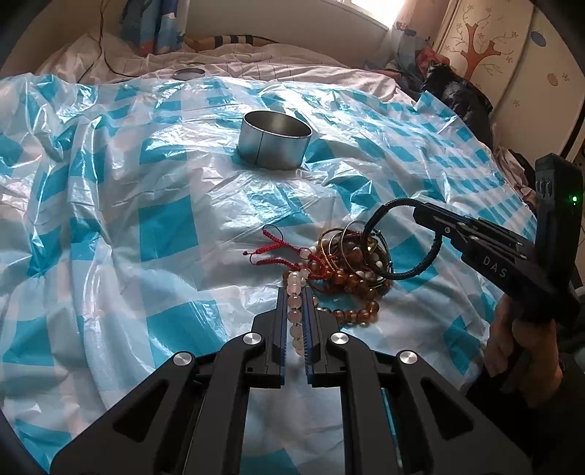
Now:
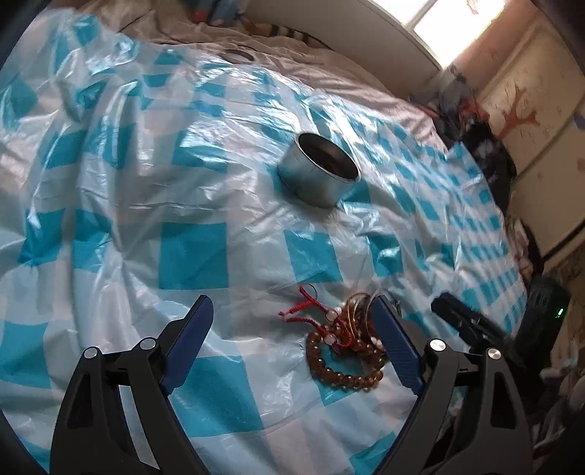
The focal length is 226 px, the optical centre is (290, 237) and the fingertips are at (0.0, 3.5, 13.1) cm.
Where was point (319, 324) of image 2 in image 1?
[292, 262]
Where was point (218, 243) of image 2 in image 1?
[185, 212]
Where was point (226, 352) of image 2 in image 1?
[198, 298]
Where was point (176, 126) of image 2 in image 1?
[140, 138]
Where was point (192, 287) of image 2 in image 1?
[168, 253]
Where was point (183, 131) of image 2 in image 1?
[146, 140]
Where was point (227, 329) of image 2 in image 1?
[201, 281]
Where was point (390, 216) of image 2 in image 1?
[356, 162]
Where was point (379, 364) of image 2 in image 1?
[370, 295]
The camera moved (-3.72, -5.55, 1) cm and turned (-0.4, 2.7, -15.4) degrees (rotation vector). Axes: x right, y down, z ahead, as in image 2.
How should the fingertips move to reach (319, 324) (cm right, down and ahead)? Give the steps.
In image 1: (292, 262)
Lens distortion: small
Without the rotation = (292, 262) rotated by (0.4, -2.7, 15.4) degrees = (275, 259)
Disparity in y = 259 − 324 = -65 px
Pixels from centre = 259 − 237 = 22 px
Depth = (focal length × move down − pixels from centre × move ahead) / disparity = (226 × (-5.55) − 22 × 1) / (-65) = (-1254.3 − 22) / (-65) = -1276.3 / (-65) = 19.6 cm
Right of the camera ≈ 2.6 cm
Down from the camera ≈ 7.9 cm
From the fingertips = (right, down, depth) − fingertips = (2.6, 7.9, 19.6) − (0.0, 3.5, 13.1) = (2.6, 4.4, 6.5) cm
Would the fingertips close on that exact spot? no
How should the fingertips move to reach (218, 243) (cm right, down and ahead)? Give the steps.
In image 1: (185, 212)
Lens distortion: too large to triangulate
Depth ≈ 17.7 cm
Right of the camera ≈ -5.9 cm
Down from the camera ≈ 0.4 cm
From the fingertips = (right, down, depth) − fingertips = (-5.9, 0.4, 17.7) − (0.0, 3.5, 13.1) = (-5.9, -3.1, 4.6) cm
Would the fingertips close on that exact spot? no
